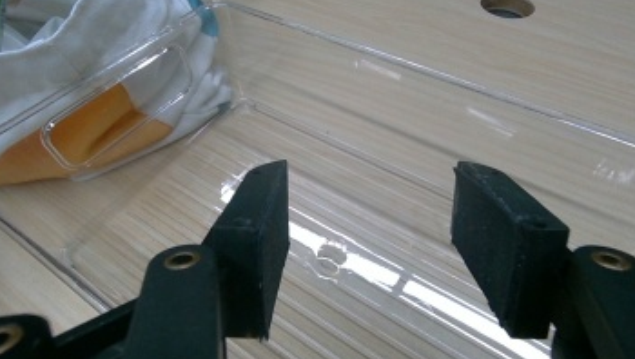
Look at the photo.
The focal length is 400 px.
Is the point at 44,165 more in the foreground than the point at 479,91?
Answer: Yes
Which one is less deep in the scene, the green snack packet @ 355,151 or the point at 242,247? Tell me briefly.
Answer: I don't see the green snack packet anywhere in the frame.
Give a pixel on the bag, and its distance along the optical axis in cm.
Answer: 91,22, 19 centimeters
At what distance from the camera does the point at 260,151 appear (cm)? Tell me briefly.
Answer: Somewhere near 26 centimeters.
